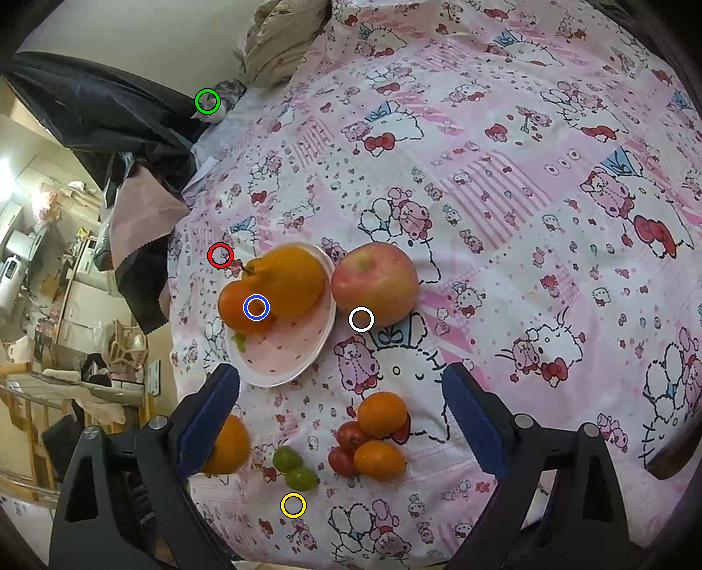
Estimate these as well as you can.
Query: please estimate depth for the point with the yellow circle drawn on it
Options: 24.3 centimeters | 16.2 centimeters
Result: 24.3 centimeters
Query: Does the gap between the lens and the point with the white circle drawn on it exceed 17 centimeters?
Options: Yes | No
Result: Yes
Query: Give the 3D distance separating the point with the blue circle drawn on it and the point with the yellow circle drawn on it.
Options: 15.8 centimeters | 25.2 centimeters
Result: 25.2 centimeters
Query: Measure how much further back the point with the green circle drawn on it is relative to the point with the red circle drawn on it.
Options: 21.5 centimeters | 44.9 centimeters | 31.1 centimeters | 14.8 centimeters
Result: 44.9 centimeters
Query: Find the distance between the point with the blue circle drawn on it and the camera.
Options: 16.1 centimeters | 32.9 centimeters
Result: 32.9 centimeters
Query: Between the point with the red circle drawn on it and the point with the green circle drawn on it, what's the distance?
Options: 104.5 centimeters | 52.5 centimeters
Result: 104.5 centimeters
